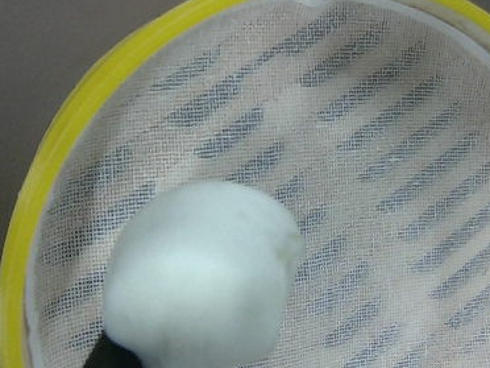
L/R of the white bun at <203, 281> w.r.t. gripper = Left.
Vertical TCP aim correction toward the white bun at <203, 281> (wrist cam) = Up.
distance from camera to the white bun at <203, 281> = 0.152 m.
